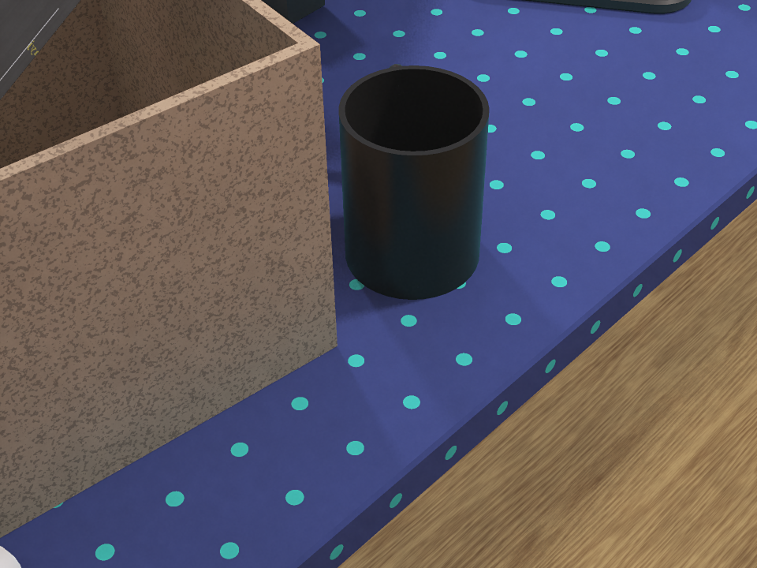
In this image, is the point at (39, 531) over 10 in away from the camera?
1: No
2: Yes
2
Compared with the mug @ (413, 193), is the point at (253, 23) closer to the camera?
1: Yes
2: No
1
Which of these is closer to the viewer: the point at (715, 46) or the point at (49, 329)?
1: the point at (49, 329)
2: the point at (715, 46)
1
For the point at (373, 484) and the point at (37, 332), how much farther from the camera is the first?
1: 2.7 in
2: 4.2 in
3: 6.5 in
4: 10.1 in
1
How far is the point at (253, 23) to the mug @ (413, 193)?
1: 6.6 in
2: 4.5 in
2
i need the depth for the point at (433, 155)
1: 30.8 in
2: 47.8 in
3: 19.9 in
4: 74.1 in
3
